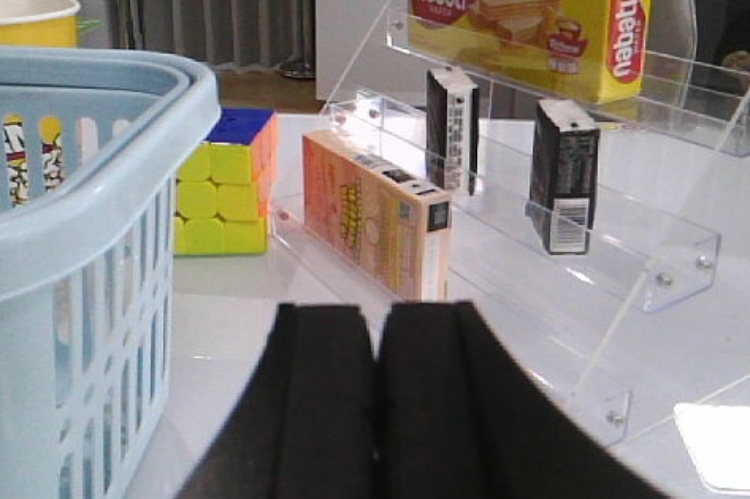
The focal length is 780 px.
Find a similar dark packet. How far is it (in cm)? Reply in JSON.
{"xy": [449, 127], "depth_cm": 48.9}
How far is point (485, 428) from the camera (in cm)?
8.3
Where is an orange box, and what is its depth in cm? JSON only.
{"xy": [375, 213], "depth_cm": 51.6}
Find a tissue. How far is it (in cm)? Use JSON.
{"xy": [565, 173], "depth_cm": 41.2}
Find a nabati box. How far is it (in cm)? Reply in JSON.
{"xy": [533, 10], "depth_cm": 48.5}
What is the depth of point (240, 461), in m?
0.078
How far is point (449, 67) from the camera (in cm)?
52.5
